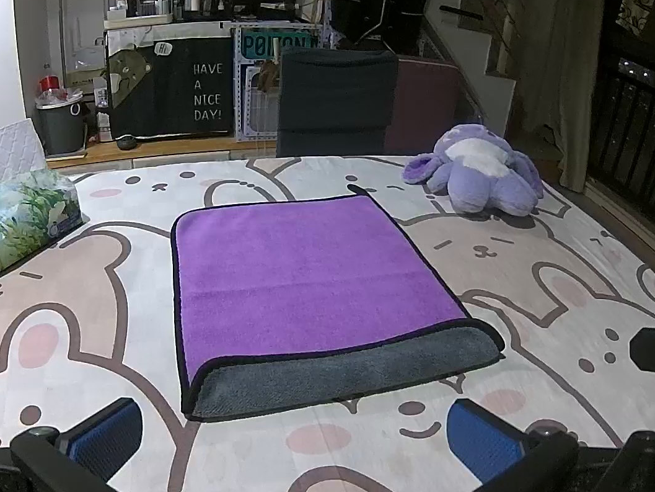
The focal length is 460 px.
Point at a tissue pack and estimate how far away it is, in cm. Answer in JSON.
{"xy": [25, 213], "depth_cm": 47.9}
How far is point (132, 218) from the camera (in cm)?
59.3
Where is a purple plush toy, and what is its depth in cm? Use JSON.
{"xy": [473, 162], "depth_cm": 66.2}
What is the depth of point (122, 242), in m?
0.549
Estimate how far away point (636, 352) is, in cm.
16.3
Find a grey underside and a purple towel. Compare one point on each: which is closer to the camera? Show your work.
Grey underside: at (245, 389), depth ~ 35.9 cm
Purple towel: at (272, 282), depth ~ 49.2 cm
Compare the depths: 35.9 < 49.2
Closer to the camera: grey underside
